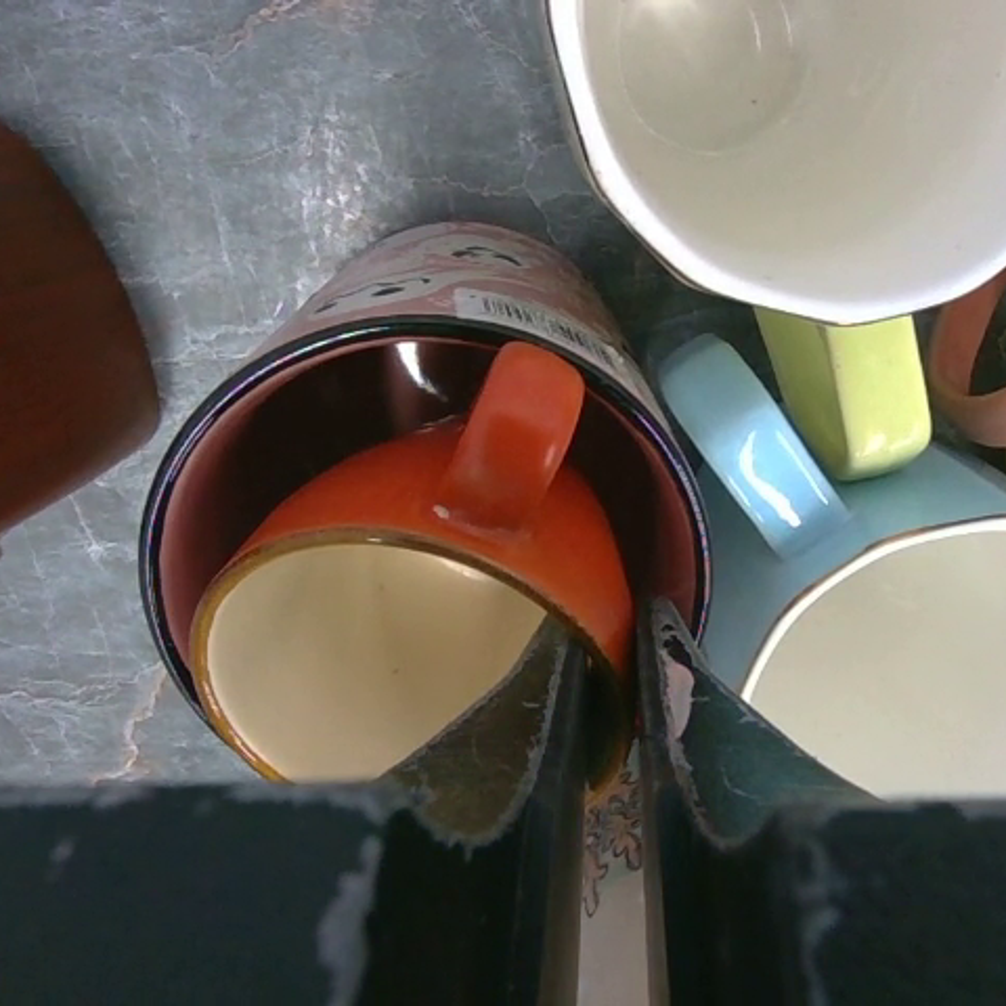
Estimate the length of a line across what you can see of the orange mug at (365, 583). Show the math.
Actual size ≈ 6.2 cm
Edge pixels: (193, 638), (601, 509)
Apparent size = √((601 - 193)² + (638 - 509)²) = 428 px
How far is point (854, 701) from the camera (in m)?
0.220
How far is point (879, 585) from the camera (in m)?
0.238
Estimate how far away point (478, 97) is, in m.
0.218
